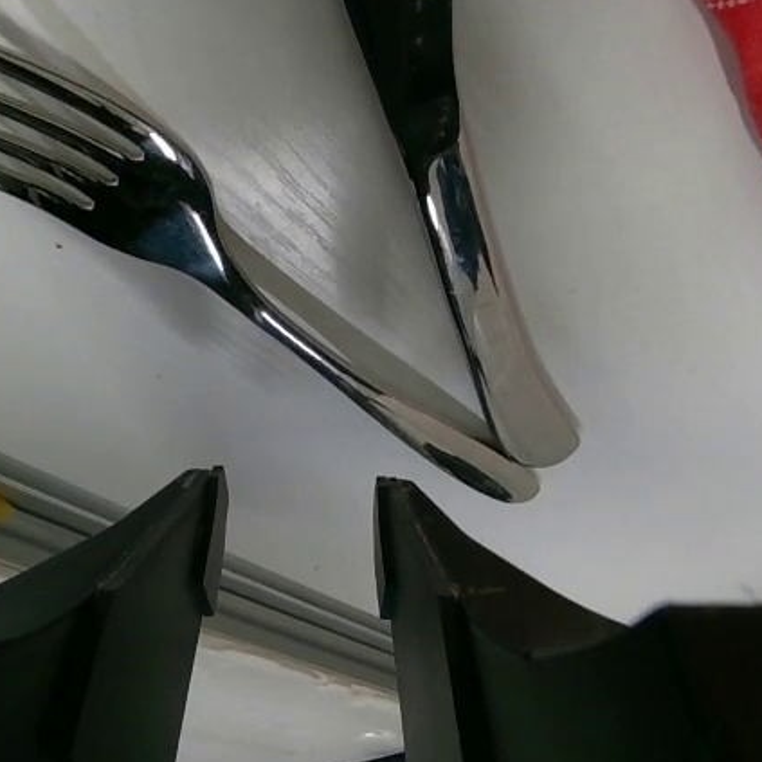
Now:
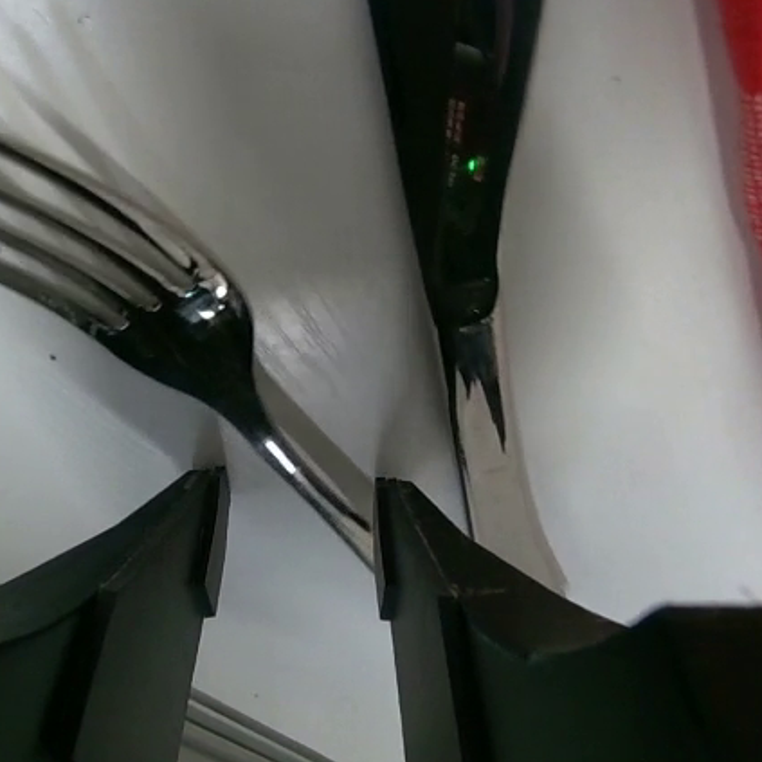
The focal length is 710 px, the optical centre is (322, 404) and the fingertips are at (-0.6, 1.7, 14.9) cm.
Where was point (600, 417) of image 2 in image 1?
[587, 234]
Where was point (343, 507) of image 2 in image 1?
[345, 369]
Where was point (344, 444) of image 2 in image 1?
[339, 300]
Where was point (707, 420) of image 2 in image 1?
[700, 222]
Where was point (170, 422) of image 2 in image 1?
[166, 299]
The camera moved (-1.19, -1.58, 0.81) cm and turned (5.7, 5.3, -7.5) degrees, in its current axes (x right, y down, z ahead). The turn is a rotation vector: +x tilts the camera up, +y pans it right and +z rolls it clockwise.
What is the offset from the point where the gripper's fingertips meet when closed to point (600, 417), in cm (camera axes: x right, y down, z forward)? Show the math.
Same point in image 1: (587, 234)
Lens distortion: small
Without the rotation = (587, 234) rotated by (-5.7, -5.3, 7.5) degrees = (525, 341)
Parallax in y = 341 − 417 = -76 px
Pixels from centre = 341 − 404 = -63 px
Depth = (focal length × move down − pixels from centre × move ahead) ÷ parallax = (710 × (-1.58) − (-63) × 0.81) ÷ (-76) = (-1121.8 − (-51.03)) ÷ (-76) = -1070.77 ÷ (-76) = 14.1 cm
Right of the camera = (x − centre x) × depth ÷ focal length = (600 − 322) × 14.1 ÷ 710 = 5.5 cm
Down from the camera = (y − centre y) × depth ÷ focal length = (417 − 404) × 14.1 ÷ 710 = 0.3 cm
Offset = (right, down, depth) − fingertips = (5.5, 0.3, 14.1) − (-0.6, 1.7, 14.9) = (6.1, -1.4, -0.8) cm
Would closing now pinch that exact spot? no
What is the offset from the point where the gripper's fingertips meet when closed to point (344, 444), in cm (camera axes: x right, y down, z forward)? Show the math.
Same point in image 1: (339, 300)
Lens distortion: small
Without the rotation = (339, 300) rotated by (-5.7, -5.3, 7.5) degrees = (282, 370)
Parallax in y = 370 − 444 = -74 px
Pixels from centre = 370 − 404 = -34 px
Depth = (focal length × move down − pixels from centre × move ahead) ÷ parallax = (710 × (-1.58) − (-34) × 0.81) ÷ (-74) = (-1121.8 − (-27.54)) ÷ (-74) = -1094.26 ÷ (-74) = 14.8 cm
Right of the camera = (x − centre x) × depth ÷ focal length = (344 − 322) × 14.8 ÷ 710 = 0.5 cm
Down from the camera = (y − centre y) × depth ÷ focal length = (444 − 404) × 14.8 ÷ 710 = 0.8 cm
Offset = (right, down, depth) − fingertips = (0.5, 0.8, 14.8) − (-0.6, 1.7, 14.9) = (1.1, -0.9, -0.1) cm
Would closing now pinch that exact spot? maybe
